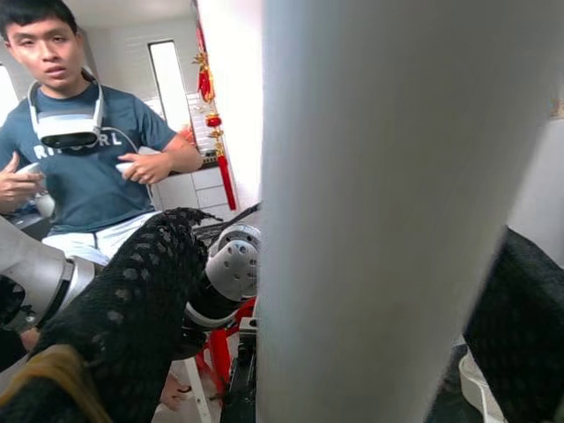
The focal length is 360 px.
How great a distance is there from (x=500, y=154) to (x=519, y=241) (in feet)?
0.08

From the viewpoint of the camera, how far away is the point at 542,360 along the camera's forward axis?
6.2 cm

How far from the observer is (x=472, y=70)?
0.05 m

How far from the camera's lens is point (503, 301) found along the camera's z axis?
2.70 inches

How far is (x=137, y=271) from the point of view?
68mm

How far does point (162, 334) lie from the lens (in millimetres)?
68

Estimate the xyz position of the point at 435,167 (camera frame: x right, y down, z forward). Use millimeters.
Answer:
(25, -6, 57)

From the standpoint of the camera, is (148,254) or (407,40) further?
(148,254)

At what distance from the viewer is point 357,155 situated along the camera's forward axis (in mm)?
59

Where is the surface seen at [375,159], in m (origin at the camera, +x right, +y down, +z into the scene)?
(0.015, -0.008, 0.058)

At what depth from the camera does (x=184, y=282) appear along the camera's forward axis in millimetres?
83

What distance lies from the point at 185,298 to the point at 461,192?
2.43 inches

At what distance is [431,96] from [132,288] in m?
0.06

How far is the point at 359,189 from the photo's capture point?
0.06m

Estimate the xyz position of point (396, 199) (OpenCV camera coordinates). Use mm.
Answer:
(19, -1, 60)

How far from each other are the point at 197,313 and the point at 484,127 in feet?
0.95

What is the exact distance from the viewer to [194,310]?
0.30 metres

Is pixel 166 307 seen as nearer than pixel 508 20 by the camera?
No

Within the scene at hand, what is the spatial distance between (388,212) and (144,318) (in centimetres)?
4.7
